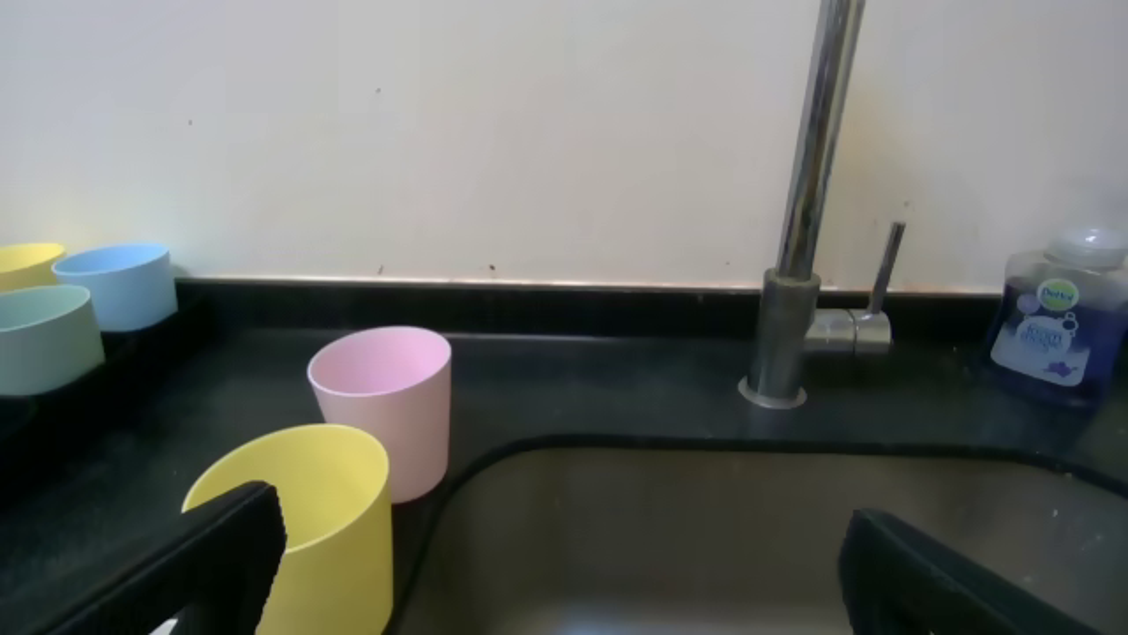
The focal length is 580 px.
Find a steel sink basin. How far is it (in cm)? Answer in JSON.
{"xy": [705, 531], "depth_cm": 34.7}
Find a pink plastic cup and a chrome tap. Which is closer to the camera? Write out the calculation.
Pink plastic cup: pixel (381, 406), depth ≈ 28.8 cm
Chrome tap: pixel (808, 214), depth ≈ 37.2 cm
Comparison: 28.8 < 37.2
Closer: pink plastic cup
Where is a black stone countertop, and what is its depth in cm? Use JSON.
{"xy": [600, 381], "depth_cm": 44.7}
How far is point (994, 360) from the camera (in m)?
0.46
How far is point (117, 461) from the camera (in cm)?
36.1
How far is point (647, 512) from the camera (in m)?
0.36
